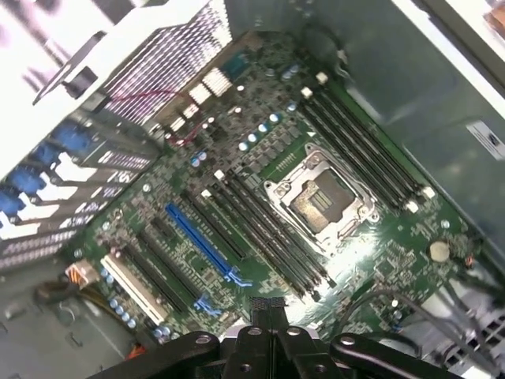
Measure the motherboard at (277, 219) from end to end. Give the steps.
Actual size ≈ 30.6 cm
Opposite edges: (154, 335), (377, 126)
Size in the image = √((377 − 154)² + (335 − 126)²) = 306 px
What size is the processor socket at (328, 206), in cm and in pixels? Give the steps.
Actual size ≈ 8.4 cm
Opposite edges: (292, 170), (353, 230)
Size in the image = √((353 − 292)² + (230 − 170)²) = 86 px
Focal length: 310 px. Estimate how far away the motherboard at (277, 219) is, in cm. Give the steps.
Distance from the camera = focal length × actual size / size in the image = 310 × 30.6 / 306 = 31.0 cm
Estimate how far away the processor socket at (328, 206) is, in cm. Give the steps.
Distance from the camera = focal length × actual size / size in the image = 310 × 8.4 / 86 = 30.3 cm
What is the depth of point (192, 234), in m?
0.307
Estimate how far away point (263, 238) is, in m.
0.308
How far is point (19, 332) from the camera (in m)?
0.231
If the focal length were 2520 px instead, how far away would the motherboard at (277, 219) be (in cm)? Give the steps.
Distance from the camera = focal length × actual size / size in the image = 2520 × 30.6 / 306 = 252.0 cm
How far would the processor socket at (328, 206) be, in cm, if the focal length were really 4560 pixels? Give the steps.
Distance from the camera = focal length × actual size / size in the image = 4560 × 8.4 / 86 = 445.4 cm
